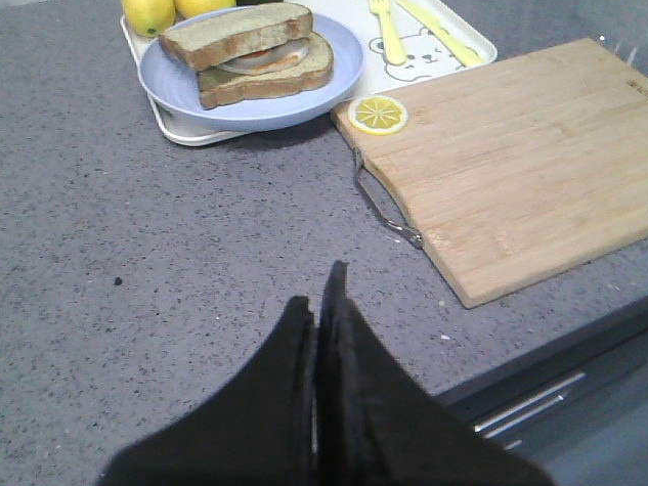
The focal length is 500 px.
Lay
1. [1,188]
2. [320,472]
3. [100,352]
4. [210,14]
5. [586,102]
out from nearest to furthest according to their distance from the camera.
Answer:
[320,472], [100,352], [1,188], [586,102], [210,14]

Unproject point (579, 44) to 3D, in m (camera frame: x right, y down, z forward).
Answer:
(0.288, -0.223, 0.558)

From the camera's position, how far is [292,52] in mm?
489

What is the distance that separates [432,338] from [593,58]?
0.393 m

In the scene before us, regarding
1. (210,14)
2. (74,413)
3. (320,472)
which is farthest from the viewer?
(210,14)

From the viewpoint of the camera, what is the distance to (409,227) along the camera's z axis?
0.401 m

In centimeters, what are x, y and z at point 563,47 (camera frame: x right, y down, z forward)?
(26.8, -21.9, 55.5)

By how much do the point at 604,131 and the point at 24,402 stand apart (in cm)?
51.2

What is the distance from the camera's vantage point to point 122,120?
49.3 centimetres

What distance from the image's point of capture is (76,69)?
544 mm

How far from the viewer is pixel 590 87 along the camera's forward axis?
0.507 metres

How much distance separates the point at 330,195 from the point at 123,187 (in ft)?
0.589

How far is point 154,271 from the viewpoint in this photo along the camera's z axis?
38.2cm

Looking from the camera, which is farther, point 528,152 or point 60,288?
point 528,152

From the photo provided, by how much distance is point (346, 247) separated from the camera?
0.398 metres

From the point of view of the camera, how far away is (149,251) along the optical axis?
0.395 meters

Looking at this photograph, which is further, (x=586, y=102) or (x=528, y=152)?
(x=586, y=102)

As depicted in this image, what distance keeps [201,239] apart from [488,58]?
0.377 metres

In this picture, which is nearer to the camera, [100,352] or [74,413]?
[74,413]

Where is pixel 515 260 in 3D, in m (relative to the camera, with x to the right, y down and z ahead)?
(0.142, 0.013, 0.374)

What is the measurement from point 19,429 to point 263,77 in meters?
0.343

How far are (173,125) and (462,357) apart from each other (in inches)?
13.15

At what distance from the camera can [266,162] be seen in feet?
1.505
